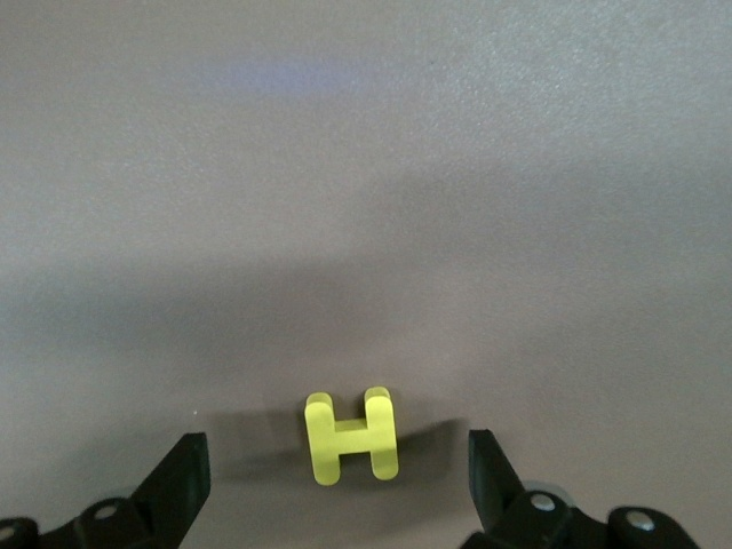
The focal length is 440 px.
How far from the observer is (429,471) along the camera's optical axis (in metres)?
0.160

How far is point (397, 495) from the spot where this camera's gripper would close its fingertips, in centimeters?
3.0

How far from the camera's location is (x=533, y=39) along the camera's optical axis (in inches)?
5.22

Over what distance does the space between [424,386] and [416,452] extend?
0.026 meters

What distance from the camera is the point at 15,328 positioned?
14.9cm

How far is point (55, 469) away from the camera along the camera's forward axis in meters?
0.159

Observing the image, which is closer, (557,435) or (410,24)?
(410,24)

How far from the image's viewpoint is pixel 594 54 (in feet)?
0.437

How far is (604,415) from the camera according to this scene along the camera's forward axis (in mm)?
156

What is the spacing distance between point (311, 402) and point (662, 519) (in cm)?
9.9

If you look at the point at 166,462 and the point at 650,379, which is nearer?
the point at 166,462

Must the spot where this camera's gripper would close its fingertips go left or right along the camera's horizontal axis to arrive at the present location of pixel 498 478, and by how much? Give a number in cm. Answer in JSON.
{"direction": "right", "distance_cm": 4.5}

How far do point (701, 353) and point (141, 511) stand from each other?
18.0 centimetres

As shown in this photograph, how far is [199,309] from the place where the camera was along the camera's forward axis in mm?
148

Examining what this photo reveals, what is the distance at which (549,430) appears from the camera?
0.515ft

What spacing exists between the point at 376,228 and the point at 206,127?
6.2 centimetres

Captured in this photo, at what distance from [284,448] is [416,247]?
0.086 m

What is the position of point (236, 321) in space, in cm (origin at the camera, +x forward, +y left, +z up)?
(14.9, 4.5, -1.5)

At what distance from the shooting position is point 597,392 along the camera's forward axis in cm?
15.4

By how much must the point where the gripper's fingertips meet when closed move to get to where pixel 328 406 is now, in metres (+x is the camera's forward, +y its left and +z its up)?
(-0.017, 0.002, 0.016)

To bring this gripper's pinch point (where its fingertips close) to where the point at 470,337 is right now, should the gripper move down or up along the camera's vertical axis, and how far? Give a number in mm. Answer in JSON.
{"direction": "up", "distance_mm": 39}

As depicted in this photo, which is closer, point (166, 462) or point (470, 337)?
point (166, 462)

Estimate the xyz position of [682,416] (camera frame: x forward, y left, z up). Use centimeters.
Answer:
(15.6, -11.1, -5.0)

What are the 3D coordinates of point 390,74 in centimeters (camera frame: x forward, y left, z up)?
(13.4, -0.7, 6.1)

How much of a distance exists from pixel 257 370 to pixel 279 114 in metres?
0.084
